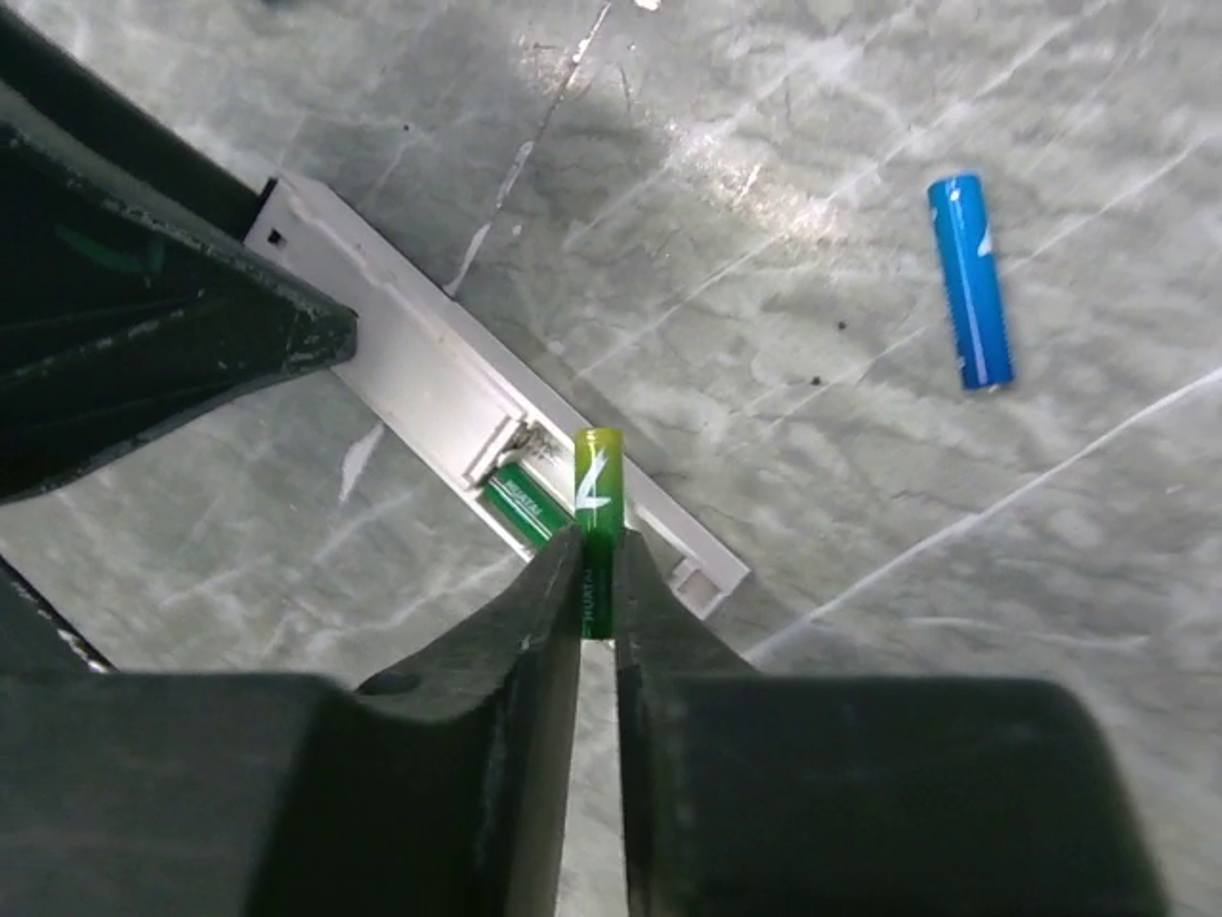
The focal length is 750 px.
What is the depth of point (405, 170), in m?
0.198
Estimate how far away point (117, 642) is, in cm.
24.7
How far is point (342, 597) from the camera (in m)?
0.216
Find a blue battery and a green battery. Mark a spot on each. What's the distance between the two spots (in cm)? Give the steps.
Blue battery: pixel (957, 199), depth ≈ 14.9 cm
Green battery: pixel (596, 447), depth ≈ 14.5 cm
Gap across the image ≈ 8.7 cm
Depth gap = 14.9 − 14.5 = 0.4 cm
Total distance = √(gap across the image² + depth gap²) = √(8.7² + 0.4²) = 8.7 cm
